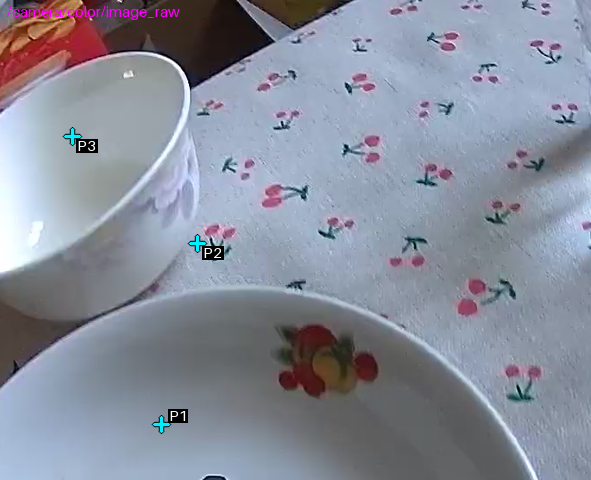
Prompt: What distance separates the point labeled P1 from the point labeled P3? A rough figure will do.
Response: 15 centimetres

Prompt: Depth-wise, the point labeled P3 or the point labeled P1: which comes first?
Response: the point labeled P1

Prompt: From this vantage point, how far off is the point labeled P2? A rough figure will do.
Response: 25 centimetres

